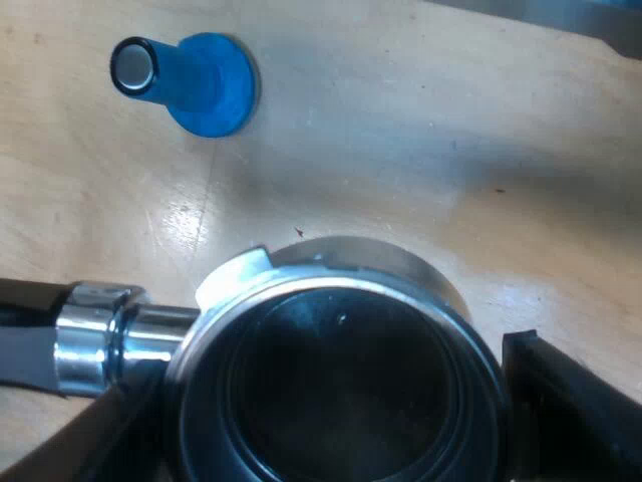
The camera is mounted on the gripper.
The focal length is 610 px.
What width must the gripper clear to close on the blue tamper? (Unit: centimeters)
Around 4.4cm
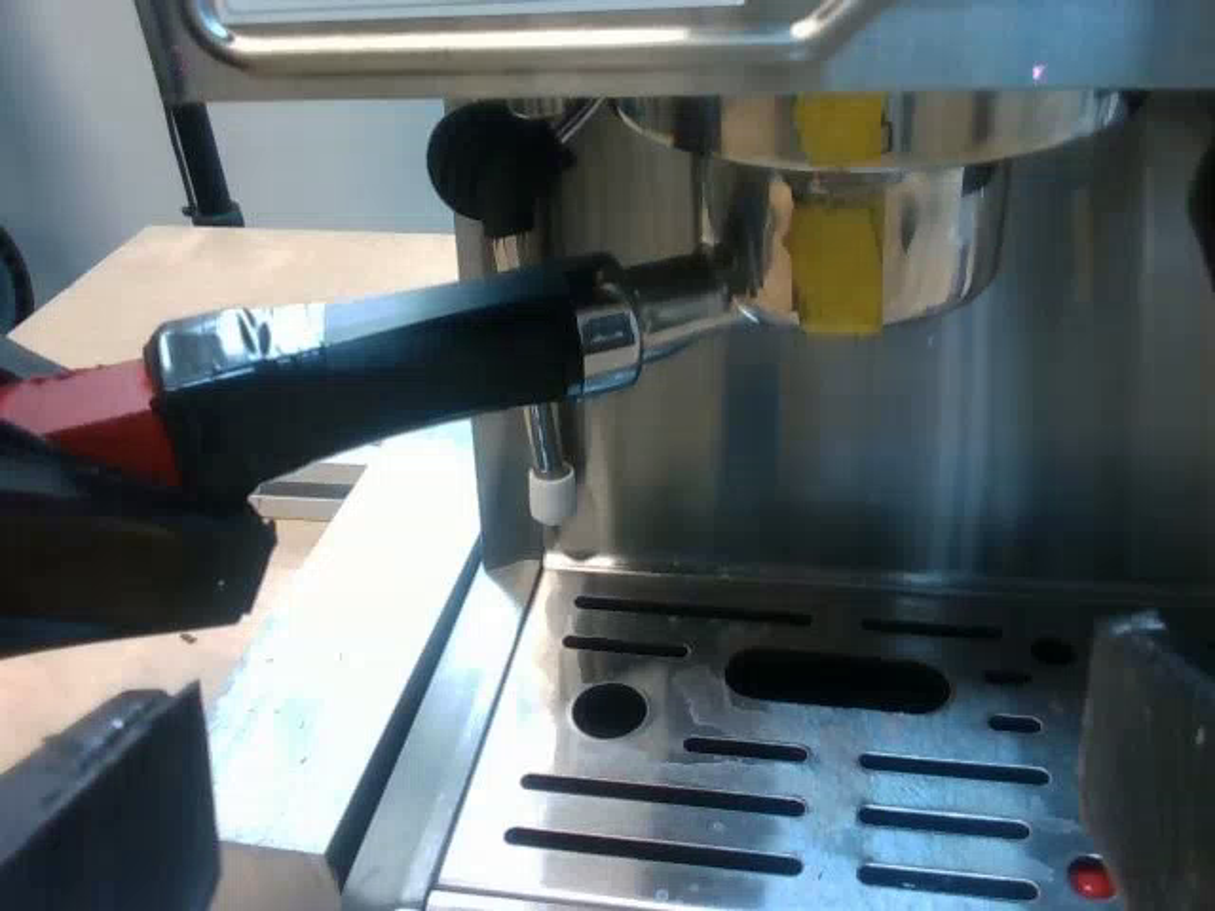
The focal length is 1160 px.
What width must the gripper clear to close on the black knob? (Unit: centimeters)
Around 3.0cm
